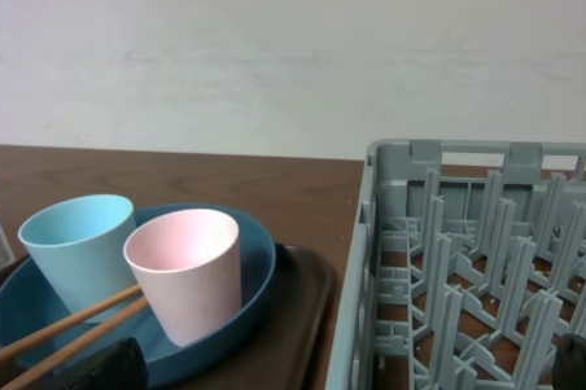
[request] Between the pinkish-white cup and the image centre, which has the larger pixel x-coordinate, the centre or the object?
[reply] The centre
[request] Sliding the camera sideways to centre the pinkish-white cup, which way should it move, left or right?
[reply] Left
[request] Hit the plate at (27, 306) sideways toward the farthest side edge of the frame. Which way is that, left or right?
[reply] Right
